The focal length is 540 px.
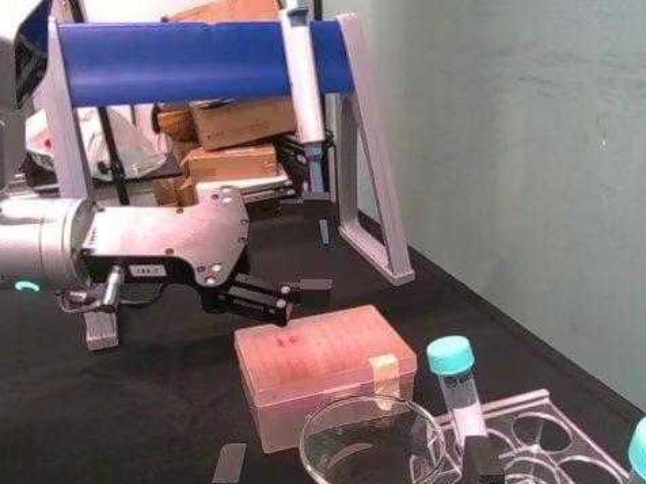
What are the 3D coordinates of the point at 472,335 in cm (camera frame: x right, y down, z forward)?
(14.0, 8.8, 49.3)

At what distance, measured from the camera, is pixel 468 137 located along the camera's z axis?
1141 mm

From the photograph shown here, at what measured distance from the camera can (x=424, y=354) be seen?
470 mm

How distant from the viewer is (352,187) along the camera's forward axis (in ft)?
2.269

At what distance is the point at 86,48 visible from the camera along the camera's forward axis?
454 mm

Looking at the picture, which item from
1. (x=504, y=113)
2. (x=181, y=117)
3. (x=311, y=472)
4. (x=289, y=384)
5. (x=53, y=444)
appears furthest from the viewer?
(x=181, y=117)

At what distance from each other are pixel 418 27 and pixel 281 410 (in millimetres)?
1119

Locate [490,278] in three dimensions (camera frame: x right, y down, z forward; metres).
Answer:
(0.364, 0.080, 1.149)

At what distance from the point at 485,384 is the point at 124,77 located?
398mm

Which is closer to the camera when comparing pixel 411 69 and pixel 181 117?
pixel 411 69

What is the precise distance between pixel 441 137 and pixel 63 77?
0.931 m

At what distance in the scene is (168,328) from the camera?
0.514m

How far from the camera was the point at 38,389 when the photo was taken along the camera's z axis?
1.421 ft

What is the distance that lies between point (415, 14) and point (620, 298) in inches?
31.05

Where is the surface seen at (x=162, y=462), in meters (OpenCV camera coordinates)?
(-0.109, 0.150, 0.355)

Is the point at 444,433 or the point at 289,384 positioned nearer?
the point at 444,433

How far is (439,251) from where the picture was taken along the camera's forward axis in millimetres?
1336

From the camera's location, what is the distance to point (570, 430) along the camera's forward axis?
28.1cm

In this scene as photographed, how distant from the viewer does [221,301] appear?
308mm

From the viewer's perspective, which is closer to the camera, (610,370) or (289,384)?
(289,384)

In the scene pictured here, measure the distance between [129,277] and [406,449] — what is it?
8.30 inches

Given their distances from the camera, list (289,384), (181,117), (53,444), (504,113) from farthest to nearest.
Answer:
(181,117)
(504,113)
(53,444)
(289,384)

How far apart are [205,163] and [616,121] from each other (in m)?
1.333
